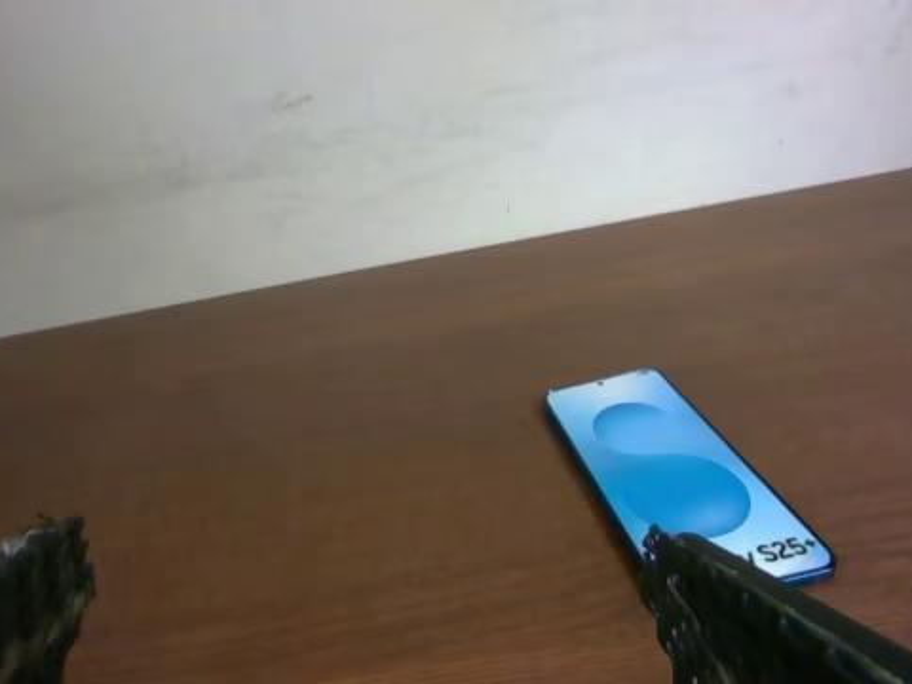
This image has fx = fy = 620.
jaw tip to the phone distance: 10.4 inches.
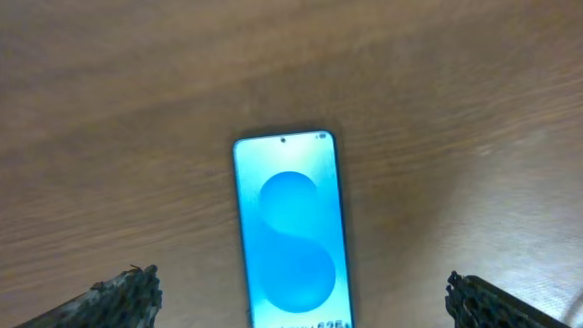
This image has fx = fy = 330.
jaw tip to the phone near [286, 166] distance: 5.7 inches.
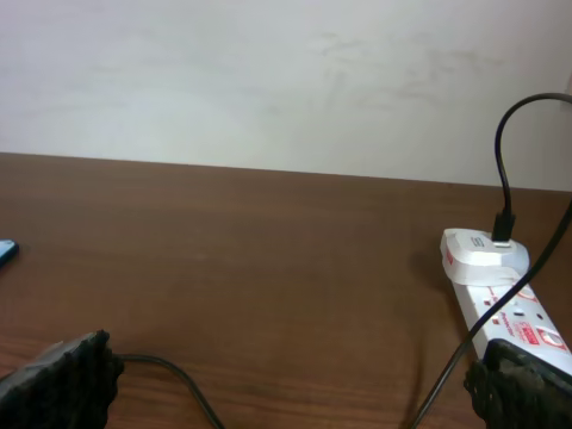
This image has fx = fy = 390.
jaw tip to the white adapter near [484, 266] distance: 11.6 inches.
